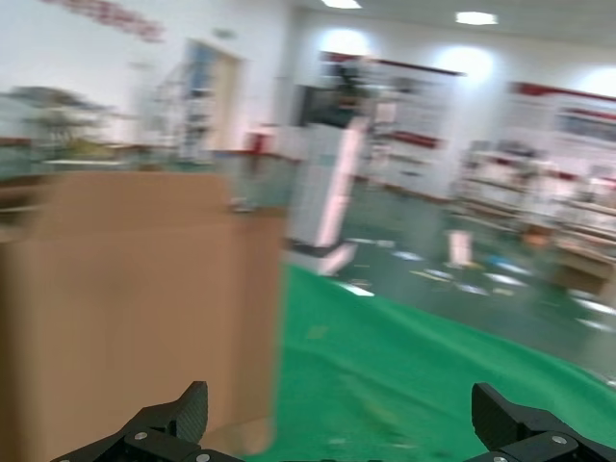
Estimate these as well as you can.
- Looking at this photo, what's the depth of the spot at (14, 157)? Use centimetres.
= 399.3
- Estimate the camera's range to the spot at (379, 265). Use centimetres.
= 338.0
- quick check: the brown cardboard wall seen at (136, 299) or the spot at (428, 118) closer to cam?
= brown cardboard wall seen at (136, 299)
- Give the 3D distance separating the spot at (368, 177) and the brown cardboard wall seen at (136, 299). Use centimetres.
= 667.7
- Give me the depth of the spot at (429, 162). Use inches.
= 259.2
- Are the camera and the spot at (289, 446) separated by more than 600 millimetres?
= no
